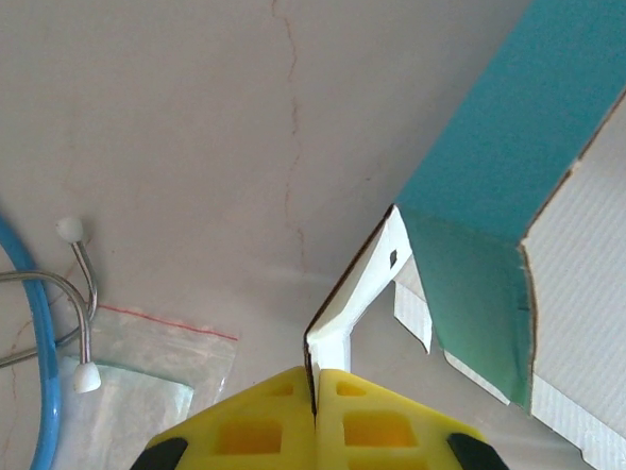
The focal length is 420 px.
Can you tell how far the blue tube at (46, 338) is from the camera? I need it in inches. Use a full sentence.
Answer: In camera coordinates, the blue tube at (46, 338) has a depth of 7.9 in.
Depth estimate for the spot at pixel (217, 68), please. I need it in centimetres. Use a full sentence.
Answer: The depth of the spot at pixel (217, 68) is 21.4 cm.
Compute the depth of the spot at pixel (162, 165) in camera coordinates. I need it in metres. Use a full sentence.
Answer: The distance from the camera to the spot at pixel (162, 165) is 0.213 m.
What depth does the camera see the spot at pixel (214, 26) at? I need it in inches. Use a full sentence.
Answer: The estimated depth of the spot at pixel (214, 26) from the camera is 8.5 in.
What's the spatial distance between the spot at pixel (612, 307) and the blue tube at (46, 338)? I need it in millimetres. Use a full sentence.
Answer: The straight-line distance between the spot at pixel (612, 307) and the blue tube at (46, 338) is 273 mm.
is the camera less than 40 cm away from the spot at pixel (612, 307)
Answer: yes
